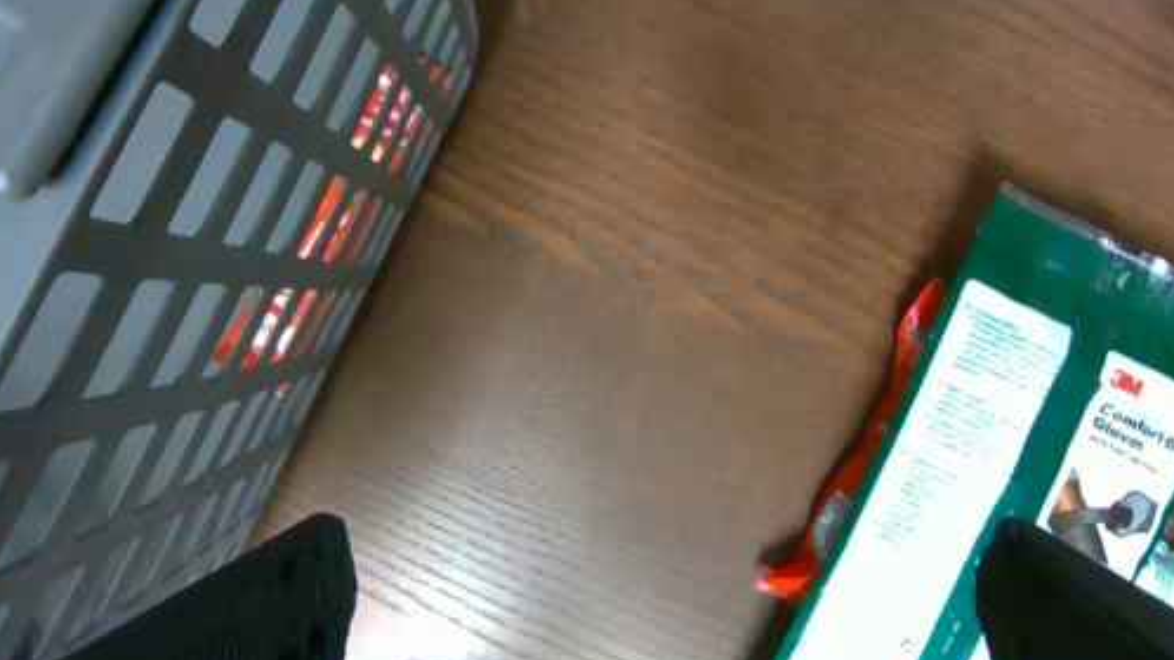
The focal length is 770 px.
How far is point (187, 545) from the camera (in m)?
0.25
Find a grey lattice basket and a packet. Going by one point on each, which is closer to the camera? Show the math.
Grey lattice basket: at (128, 302), depth ≈ 15.0 cm
Packet: at (1092, 354), depth ≈ 33.0 cm
Comparison: 15.0 < 33.0
Answer: grey lattice basket
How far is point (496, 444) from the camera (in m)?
0.36
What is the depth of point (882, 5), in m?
0.39
